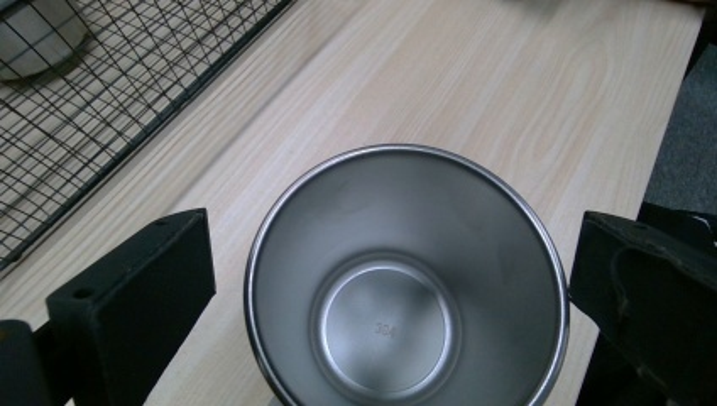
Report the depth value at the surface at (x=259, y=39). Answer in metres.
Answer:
The photo places the surface at (x=259, y=39) at a depth of 0.288 meters.
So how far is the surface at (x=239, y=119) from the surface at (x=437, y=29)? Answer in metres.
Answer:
The estimated distance from the surface at (x=437, y=29) to the surface at (x=239, y=119) is 0.169 meters.
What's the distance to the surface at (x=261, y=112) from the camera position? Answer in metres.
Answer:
From where the picture was taken, the surface at (x=261, y=112) is about 0.256 meters away.
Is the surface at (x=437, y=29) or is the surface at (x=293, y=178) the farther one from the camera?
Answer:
Ranking the surface at (x=437, y=29) and the surface at (x=293, y=178) by depth, the farther comes out as the surface at (x=437, y=29).
